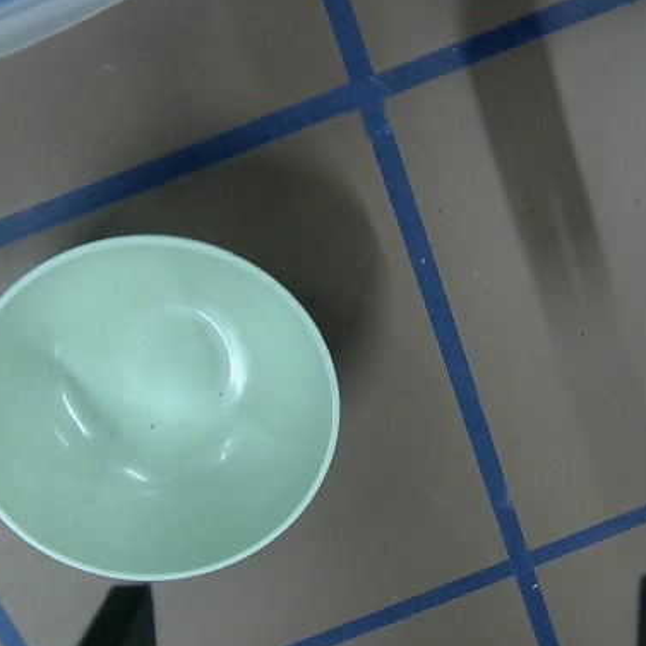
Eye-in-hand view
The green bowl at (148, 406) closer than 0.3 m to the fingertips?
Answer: yes
